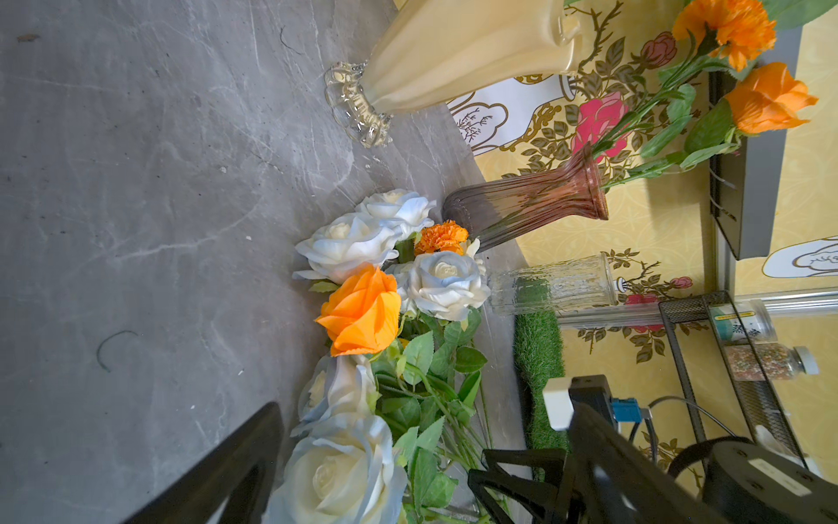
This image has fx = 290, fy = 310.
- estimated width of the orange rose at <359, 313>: 56 millimeters
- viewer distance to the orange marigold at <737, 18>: 239 millimeters
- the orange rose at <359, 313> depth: 202 millimeters
